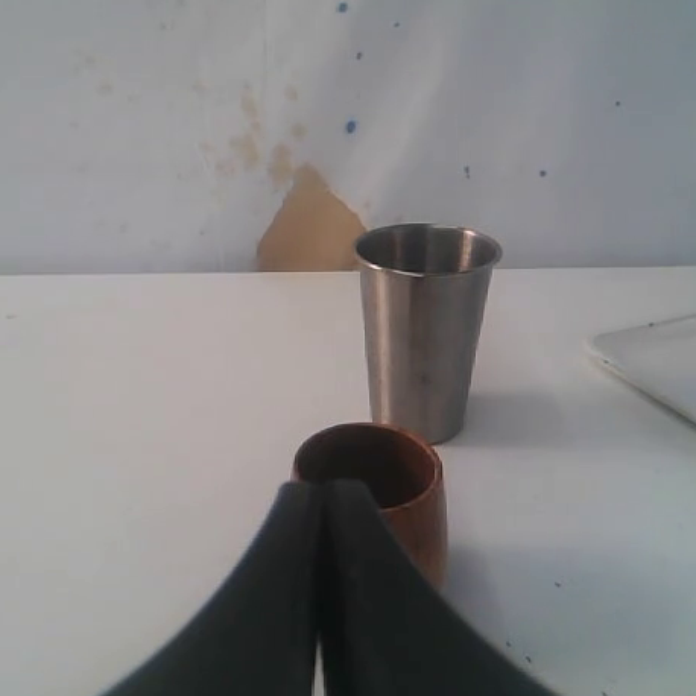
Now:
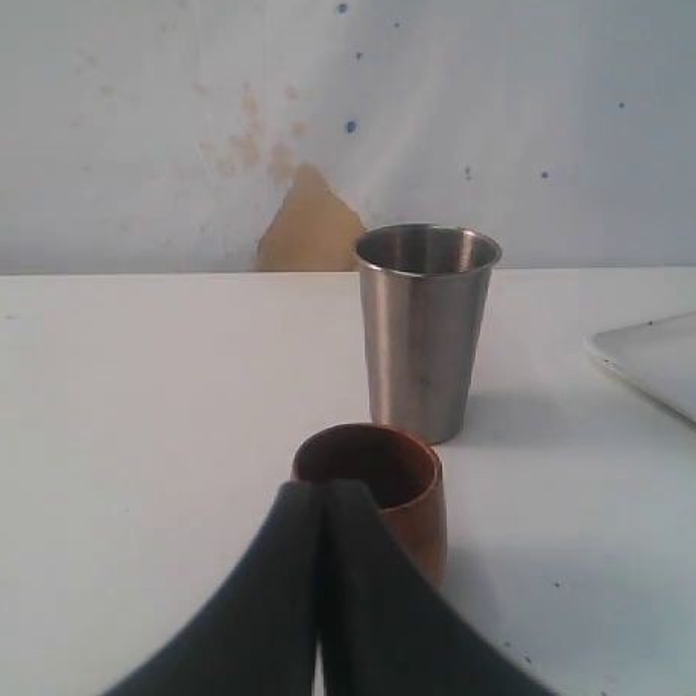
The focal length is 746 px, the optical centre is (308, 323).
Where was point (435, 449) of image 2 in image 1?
[435, 448]
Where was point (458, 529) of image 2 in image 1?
[458, 529]
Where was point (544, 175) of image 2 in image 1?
[542, 173]
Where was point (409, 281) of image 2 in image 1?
[409, 281]
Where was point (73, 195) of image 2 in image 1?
[73, 195]
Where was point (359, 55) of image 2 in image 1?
[359, 55]
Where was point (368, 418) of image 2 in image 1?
[368, 418]
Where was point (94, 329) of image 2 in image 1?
[94, 329]
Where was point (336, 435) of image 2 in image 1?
[336, 435]
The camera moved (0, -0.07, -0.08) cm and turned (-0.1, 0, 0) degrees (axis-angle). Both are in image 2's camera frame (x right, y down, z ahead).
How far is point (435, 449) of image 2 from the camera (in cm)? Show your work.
In image 1: (435, 448)
Lens distortion: small
With the camera's turn undone = (435, 448) rotated by (0.1, 0, 0) degrees = (435, 447)
Parallax in y = 447 - 449 = -2 px, too small to triangulate
Depth ≈ 47.6 cm
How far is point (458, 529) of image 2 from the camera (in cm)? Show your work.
In image 1: (458, 529)
Lens distortion: small
With the camera's turn undone = (458, 529) rotated by (0.1, 0, 0) degrees = (458, 528)
Parallax in y = 528 - 529 = -1 px, too small to triangulate
Depth ≈ 40.8 cm
